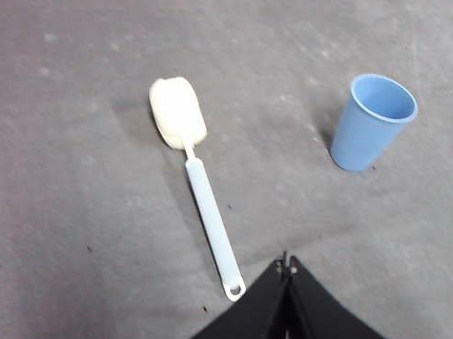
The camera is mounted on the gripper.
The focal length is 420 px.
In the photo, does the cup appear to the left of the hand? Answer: No.
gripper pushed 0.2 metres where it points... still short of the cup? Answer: Yes.
